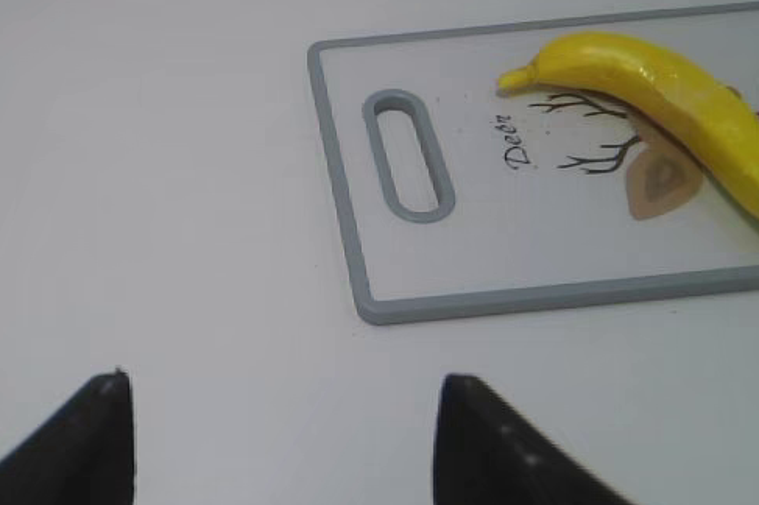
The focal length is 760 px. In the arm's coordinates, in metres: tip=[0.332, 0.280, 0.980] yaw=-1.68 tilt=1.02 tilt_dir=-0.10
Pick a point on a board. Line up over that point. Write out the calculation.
Board: at (515, 296)
Going straight down, the gripper lands: below the picture
Offset right in the picture ≈ 0.119 m
Offset up in the picture ≈ 0.167 m
Picture right, in the arm's axes = (cos(yaw), sin(yaw)) = (cos(-1.68), sin(-1.68)) = (-0.109, -0.994)
Picture up, in the arm's axes = (-sin(yaw), cos(yaw)) = (0.994, -0.109)
Move = offset right × picture right + offset up × picture up = 0.119 × (-0.109, -0.994) + 0.167 × (0.994, -0.109) = (0.153, -0.136) m
Target = tip + move = (0.332, 0.280) + (0.153, -0.136) = (0.485, 0.144) m
Length of the move = √(0.153² + (-0.136)²) = 0.205 m
Lined up before the move (within 0.02 m)? 0.205 ≥ 0.02, so no
